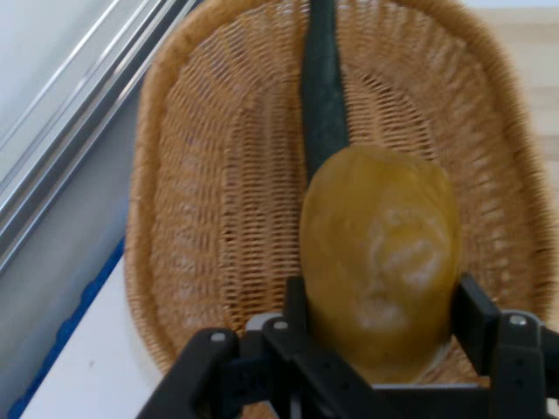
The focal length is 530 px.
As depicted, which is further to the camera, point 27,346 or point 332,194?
point 27,346

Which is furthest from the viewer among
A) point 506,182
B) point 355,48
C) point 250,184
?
point 355,48

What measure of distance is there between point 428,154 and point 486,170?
0.168 feet

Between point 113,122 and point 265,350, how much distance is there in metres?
0.39

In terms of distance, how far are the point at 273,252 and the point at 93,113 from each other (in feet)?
0.68

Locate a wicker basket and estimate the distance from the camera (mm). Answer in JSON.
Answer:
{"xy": [200, 217], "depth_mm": 402}

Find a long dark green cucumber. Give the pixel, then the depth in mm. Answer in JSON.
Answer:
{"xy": [323, 96], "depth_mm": 387}

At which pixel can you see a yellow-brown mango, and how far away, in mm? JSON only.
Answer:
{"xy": [382, 271], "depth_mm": 148}

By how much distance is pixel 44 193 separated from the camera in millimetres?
439

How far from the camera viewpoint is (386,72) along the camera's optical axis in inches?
17.81

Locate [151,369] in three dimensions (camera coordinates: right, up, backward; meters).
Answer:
(-0.090, -0.112, -0.371)

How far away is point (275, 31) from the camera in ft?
1.53

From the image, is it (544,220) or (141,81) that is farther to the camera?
(141,81)

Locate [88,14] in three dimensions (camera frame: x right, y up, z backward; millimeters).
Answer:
(-177, 180, -492)

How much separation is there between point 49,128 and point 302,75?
220mm

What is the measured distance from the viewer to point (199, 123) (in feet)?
1.43

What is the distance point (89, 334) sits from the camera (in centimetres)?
38.5

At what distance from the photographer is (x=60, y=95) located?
0.47 meters

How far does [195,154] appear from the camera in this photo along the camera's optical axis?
42.3 centimetres

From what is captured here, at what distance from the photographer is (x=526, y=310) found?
0.31 m
